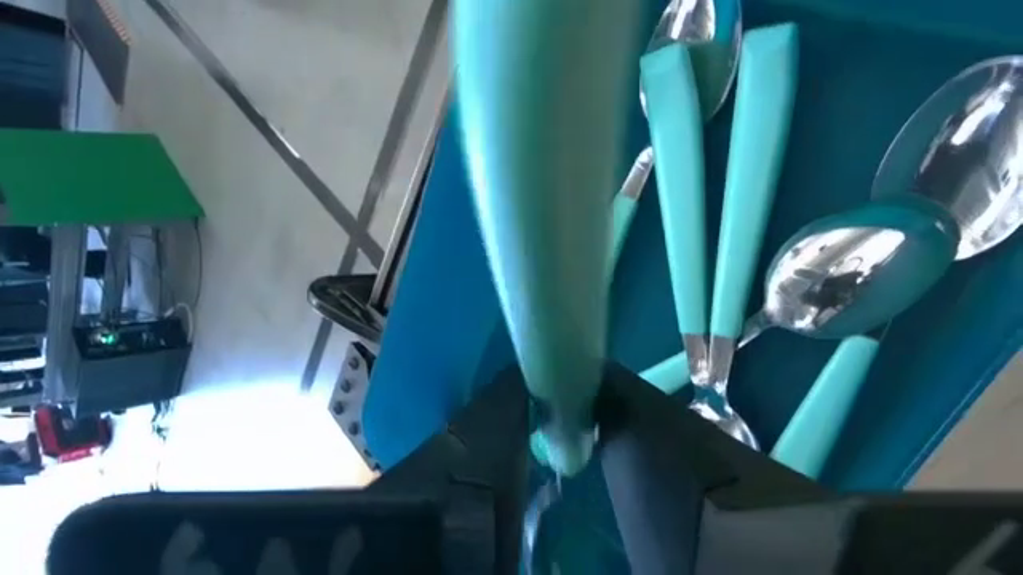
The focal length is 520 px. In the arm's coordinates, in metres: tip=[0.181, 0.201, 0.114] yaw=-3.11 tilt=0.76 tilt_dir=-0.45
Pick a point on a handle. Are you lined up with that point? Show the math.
Handle: pixel (558, 406)
Going straight down, the gripper lands at: (731, 338)
Gap right in the image ≈ 0.011 m (measured parallel to the ground, though from here the point appears left of the landing spot)
Gap up in the image ≈ 0.000 m
Image right, in the arm's axes = (cos(yaw), sin(yaw)) = (cos(-3.11), sin(-3.11)) = (-1.000, -0.032)
Image up, in the arm's axes = (-sin(yaw), cos(yaw)) = (0.032, -1.000)
Move = gap right · image right + gap up · image up = 0.011 · (-1.000, -0.032) + 0.000 · (0.032, -1.000) = (-0.011, 0.000) m
New position = tip + move = (0.181, 0.201) + (-0.011, 0.000) = (0.170, 0.201) m
Distance to move = √((-0.011)² + 0.000²) = 0.011 m
Lined up (within 0.02 m)? 0.011 < 0.02, so yes
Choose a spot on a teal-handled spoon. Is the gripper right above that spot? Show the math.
Teal-handled spoon: pixel (528, 190)
Going straight down, the gripper lands at: (731, 338)
Gap right in the image ≈ 0.023 m (measured parallel to the ground, though from here the point appears left of the landing spot)
Gap up in the image ≈ 0.032 m
Image right, in the arm's axes = (cos(yaw), sin(yaw)) = (cos(-3.11), sin(-3.11)) = (-1.000, -0.032)
Image up, in the arm's axes = (-sin(yaw), cos(yaw)) = (0.032, -1.000)
Move = gap right · image right + gap up · image up = 0.023 · (-1.000, -0.032) + 0.032 · (0.032, -1.000) = (-0.022, -0.033) m
New position = tip + move = (0.181, 0.201) + (-0.022, -0.033) = (0.159, 0.168) m
Distance to move = √((-0.022)² + (-0.033)²) = 0.040 m
Lined up (within 0.02 m)? 0.040 ≥ 0.02, so no
